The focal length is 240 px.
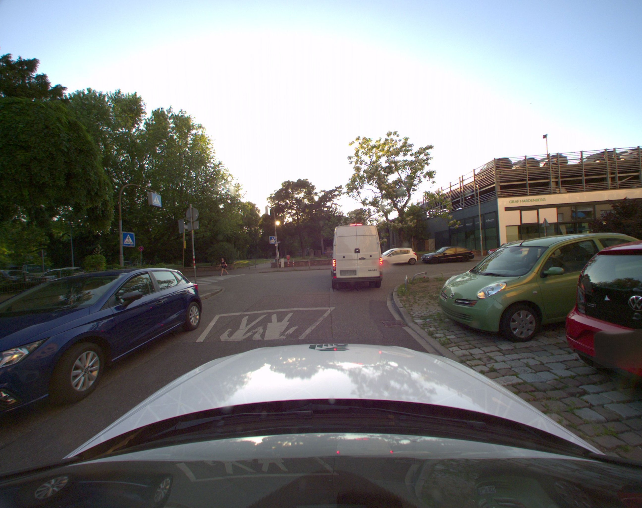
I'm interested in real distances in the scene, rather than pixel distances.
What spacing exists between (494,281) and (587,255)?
4.61ft

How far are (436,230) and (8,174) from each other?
39.9 m

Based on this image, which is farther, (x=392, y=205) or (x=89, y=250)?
(x=89, y=250)

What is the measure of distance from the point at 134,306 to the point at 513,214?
30105mm

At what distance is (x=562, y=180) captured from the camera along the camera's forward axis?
94.1 feet

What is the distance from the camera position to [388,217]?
25.9 m

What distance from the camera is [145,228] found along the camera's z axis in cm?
2698

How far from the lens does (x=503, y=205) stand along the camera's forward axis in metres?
24.0

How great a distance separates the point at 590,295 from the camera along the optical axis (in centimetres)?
253

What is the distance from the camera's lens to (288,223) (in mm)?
41801

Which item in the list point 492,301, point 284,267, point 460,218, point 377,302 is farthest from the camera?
point 460,218

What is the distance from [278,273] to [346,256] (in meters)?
12.0

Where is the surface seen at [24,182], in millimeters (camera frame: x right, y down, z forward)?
(-6994, -1602, 5588)

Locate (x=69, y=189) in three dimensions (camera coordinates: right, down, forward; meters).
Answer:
(-6.66, -1.60, 6.24)

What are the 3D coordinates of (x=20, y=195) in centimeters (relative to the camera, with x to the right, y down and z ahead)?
(-705, -129, 555)

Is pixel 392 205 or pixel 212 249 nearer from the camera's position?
pixel 392 205

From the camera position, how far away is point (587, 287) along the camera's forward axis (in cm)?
251

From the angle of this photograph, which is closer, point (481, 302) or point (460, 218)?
point (481, 302)

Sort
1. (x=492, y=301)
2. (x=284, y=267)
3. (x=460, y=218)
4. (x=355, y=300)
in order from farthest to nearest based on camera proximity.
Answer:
(x=460, y=218)
(x=284, y=267)
(x=355, y=300)
(x=492, y=301)

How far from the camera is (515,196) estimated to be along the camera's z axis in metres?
23.9

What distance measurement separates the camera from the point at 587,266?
2.65 m

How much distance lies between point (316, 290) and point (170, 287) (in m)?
5.65

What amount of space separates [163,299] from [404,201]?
27.2 meters
